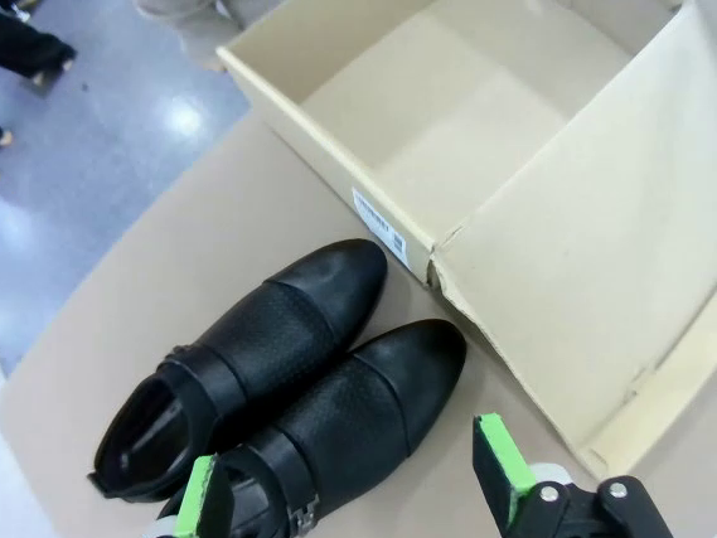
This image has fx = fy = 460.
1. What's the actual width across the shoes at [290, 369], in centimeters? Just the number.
7.3
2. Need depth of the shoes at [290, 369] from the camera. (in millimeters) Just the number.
306
